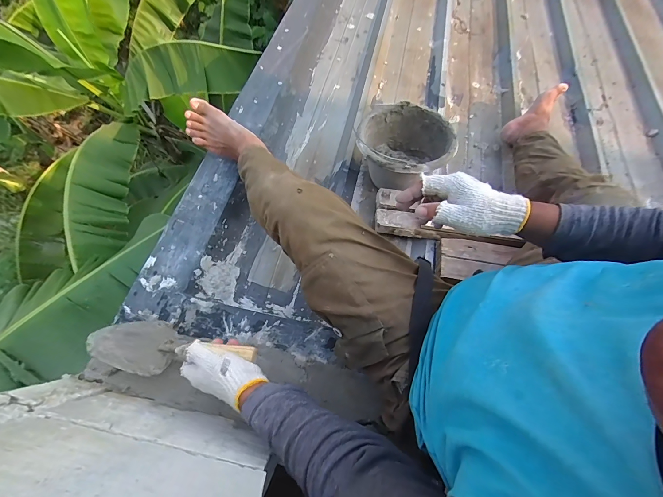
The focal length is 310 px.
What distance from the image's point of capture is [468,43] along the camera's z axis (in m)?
1.338

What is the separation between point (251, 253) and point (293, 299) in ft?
0.518

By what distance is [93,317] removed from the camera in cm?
147.0

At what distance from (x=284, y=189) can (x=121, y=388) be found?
453 mm

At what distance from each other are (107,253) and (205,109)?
1477 mm

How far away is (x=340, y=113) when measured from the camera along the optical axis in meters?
1.041

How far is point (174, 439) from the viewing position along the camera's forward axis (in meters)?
0.413

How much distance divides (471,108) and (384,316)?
1013mm

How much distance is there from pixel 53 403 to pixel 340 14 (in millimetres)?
1608

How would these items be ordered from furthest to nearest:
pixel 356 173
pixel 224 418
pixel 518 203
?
1. pixel 356 173
2. pixel 224 418
3. pixel 518 203

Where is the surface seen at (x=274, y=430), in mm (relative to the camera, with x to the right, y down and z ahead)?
(-72, 230, 393)

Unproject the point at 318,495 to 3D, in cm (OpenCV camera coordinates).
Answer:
(-1.4, 26.7, 33.5)

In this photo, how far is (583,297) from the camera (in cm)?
28.7

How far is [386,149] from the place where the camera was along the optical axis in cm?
92.8

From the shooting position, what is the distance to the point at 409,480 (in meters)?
0.285

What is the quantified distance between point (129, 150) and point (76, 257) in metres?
1.099

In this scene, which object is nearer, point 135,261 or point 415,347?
point 415,347

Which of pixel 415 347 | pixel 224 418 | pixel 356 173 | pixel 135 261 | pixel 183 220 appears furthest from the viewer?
pixel 135 261

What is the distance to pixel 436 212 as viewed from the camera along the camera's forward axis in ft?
1.330

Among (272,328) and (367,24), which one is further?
(367,24)

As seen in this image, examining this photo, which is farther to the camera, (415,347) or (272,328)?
(272,328)

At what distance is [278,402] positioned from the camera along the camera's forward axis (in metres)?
0.423

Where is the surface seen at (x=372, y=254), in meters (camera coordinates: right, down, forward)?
(0.060, 0.009, 0.461)
